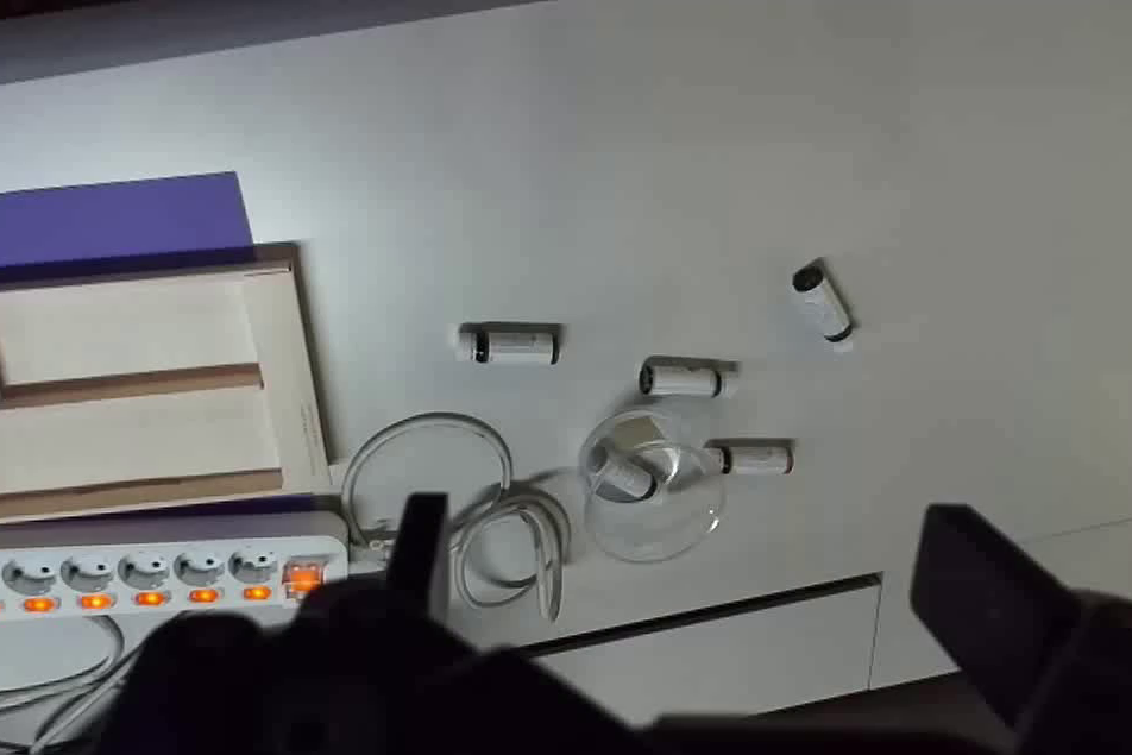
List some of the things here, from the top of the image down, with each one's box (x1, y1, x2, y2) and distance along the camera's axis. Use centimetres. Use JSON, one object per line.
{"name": "white battery", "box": [792, 259, 854, 351], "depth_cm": 69.1}
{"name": "white battery", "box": [457, 327, 559, 365], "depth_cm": 67.3}
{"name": "white battery", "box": [639, 361, 737, 397], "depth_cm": 70.9}
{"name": "clear plastic container", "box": [579, 407, 725, 564], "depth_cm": 76.8}
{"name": "white cable", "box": [340, 413, 572, 621], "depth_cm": 76.2}
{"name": "white battery", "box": [587, 442, 658, 502], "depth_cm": 74.6}
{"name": "white battery", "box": [706, 443, 793, 474], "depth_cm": 76.6}

